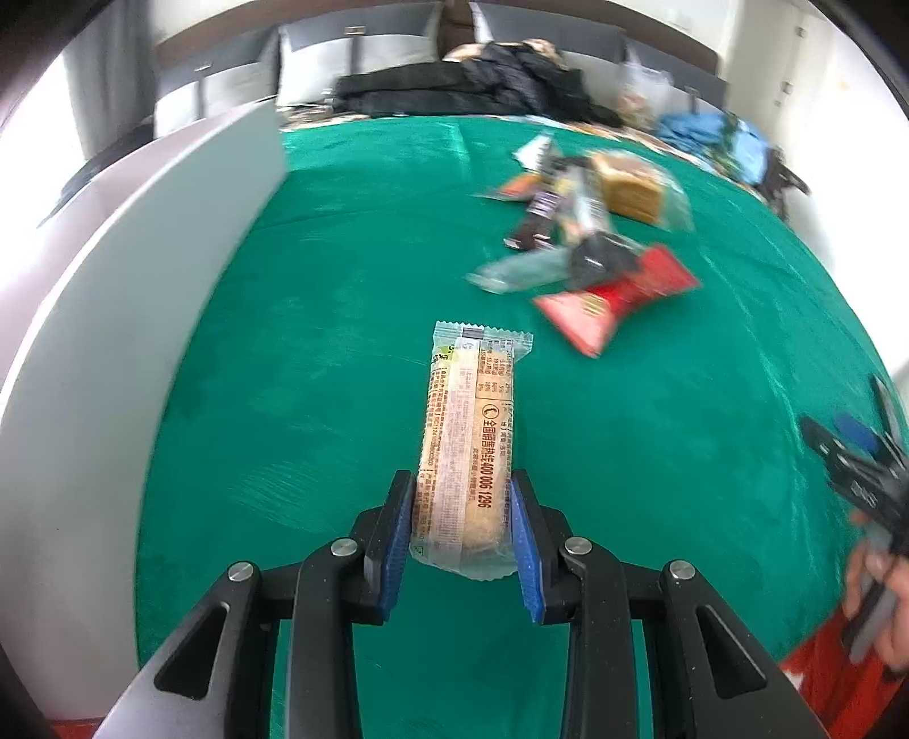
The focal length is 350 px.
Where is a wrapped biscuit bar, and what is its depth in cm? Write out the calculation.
Location: (468, 421)
Edges: (421, 448), (511, 454)
Apparent size = √((511 - 421)² + (454 - 448)²) = 90 px
Physical size ≈ 3.1 cm
Depth = focal length × physical size / apparent size = 350 × 3.1 / 90 = 12.1 cm
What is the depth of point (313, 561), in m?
0.069
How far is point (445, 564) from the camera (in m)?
0.105
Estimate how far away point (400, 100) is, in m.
0.668
